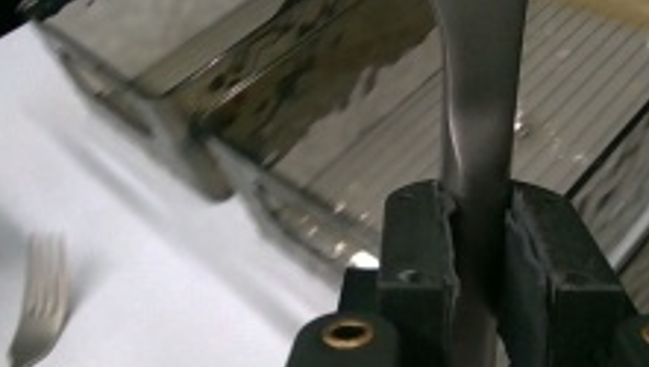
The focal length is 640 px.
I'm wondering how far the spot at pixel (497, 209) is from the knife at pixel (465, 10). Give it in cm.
2.8 cm
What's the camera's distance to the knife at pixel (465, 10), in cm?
8.3 cm
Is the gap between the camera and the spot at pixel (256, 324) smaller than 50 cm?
Yes
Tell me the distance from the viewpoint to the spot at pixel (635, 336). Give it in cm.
6.2 cm
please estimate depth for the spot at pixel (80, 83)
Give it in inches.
15.8 in
